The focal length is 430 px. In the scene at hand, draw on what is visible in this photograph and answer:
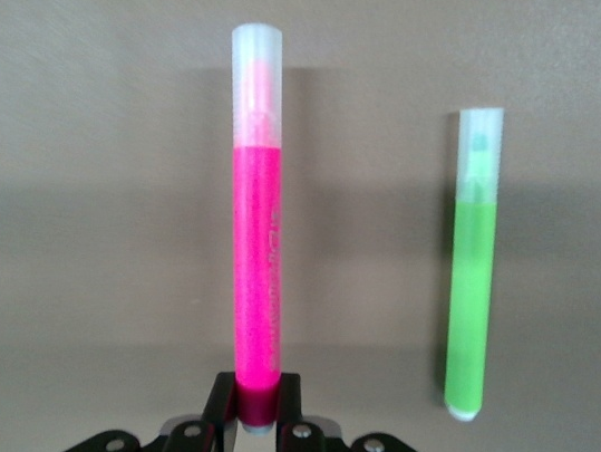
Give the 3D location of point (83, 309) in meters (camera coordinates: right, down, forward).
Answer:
(-0.097, 0.037, 0.188)

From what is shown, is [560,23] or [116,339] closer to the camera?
[560,23]

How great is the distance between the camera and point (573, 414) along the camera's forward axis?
198mm

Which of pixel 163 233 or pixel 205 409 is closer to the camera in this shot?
pixel 205 409

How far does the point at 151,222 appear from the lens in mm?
179

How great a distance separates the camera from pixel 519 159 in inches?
6.79

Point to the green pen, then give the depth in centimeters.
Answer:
(473,265), 17.2 centimeters

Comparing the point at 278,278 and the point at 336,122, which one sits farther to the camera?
the point at 336,122

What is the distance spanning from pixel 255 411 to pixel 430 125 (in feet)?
0.403

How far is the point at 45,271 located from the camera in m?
0.184

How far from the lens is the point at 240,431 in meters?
0.201

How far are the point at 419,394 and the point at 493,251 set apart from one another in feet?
0.239

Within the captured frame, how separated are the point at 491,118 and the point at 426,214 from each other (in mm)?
43

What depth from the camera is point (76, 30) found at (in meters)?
0.163

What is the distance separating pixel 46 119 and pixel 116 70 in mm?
35

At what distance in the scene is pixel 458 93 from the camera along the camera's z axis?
0.167 meters

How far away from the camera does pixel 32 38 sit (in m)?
0.163

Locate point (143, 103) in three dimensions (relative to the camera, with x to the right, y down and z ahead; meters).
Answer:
(-0.061, -0.048, 0.168)
